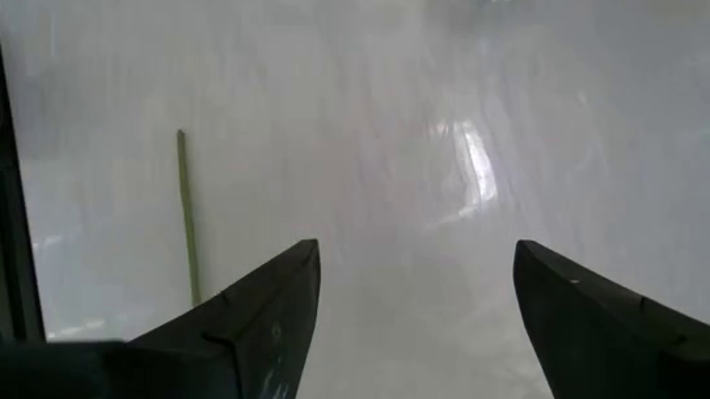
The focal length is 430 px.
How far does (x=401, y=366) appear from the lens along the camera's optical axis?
229 mm

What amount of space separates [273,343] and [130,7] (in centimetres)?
25.9

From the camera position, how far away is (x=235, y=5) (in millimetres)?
253

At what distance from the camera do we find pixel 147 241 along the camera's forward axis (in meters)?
0.241

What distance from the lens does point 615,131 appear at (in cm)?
23.6

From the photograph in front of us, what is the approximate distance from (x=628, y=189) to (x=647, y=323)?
0.206 m

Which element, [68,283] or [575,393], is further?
[68,283]

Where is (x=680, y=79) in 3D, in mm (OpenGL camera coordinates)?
(195, 72, -238)

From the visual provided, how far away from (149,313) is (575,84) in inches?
10.82

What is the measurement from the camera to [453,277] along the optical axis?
0.762 feet

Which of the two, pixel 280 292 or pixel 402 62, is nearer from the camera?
pixel 280 292

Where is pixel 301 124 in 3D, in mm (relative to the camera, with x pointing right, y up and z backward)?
(-30, 43, -244)

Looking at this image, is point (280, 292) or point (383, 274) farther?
point (383, 274)

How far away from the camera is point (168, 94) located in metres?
0.249

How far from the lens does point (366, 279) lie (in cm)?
23.4

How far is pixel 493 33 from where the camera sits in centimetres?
24.5

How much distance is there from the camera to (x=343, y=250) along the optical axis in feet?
0.775

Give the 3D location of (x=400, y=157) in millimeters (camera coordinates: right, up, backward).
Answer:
(26, 24, -240)

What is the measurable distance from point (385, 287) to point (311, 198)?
0.212 ft

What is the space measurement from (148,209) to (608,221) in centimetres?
26.0

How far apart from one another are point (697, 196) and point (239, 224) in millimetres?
263
